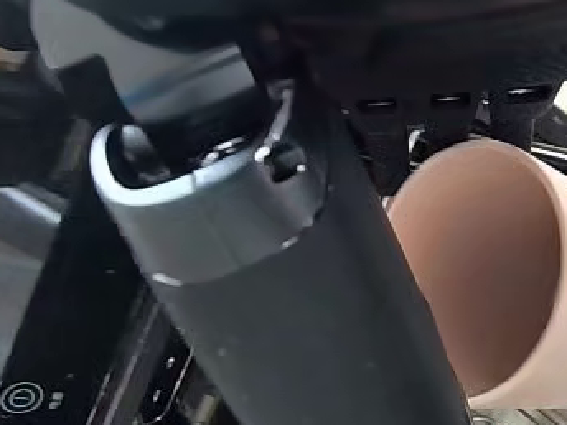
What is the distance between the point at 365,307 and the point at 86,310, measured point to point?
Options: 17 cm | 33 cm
17 cm

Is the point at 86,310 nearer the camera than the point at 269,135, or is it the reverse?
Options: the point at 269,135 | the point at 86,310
the point at 269,135

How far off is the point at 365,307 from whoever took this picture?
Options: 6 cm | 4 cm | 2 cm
6 cm

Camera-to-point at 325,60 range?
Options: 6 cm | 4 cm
6 cm

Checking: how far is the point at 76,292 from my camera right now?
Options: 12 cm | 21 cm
21 cm

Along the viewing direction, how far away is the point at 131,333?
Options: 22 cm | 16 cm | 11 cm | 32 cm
22 cm

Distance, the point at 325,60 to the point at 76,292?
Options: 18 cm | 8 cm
18 cm

